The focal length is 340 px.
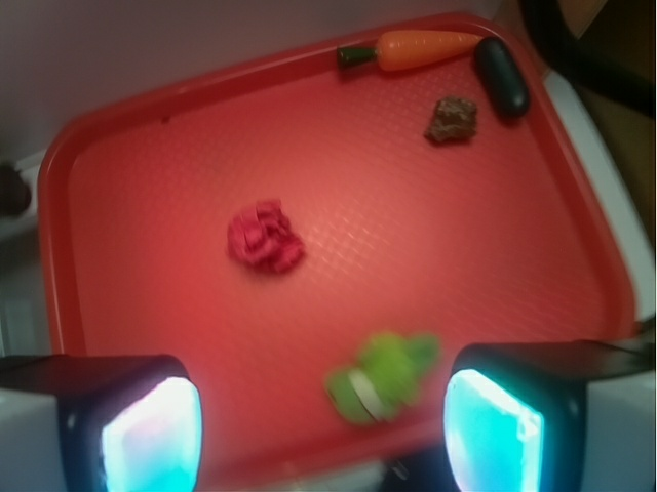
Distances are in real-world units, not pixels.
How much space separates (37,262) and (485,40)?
424 millimetres

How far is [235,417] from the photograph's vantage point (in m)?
0.238

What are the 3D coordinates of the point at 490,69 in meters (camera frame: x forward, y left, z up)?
(0.266, -0.146, 0.149)

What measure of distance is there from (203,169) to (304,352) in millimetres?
164

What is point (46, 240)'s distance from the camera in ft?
0.834

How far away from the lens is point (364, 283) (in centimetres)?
25.2

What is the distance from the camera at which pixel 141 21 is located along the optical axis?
0.223 meters

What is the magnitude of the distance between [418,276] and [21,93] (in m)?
0.338

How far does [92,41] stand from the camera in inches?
8.84

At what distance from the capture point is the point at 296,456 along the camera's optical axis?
22.3 cm

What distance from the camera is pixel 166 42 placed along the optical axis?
24.5 centimetres

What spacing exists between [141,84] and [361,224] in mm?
216

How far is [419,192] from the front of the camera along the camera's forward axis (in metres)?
0.263

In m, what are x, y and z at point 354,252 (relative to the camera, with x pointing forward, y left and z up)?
(0.256, -0.032, -0.001)

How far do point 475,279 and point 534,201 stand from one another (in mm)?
81

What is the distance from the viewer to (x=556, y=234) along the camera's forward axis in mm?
254

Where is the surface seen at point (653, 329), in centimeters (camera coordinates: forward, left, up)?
(23.6, -27.0, -6.2)

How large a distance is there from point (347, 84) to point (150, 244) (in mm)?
208
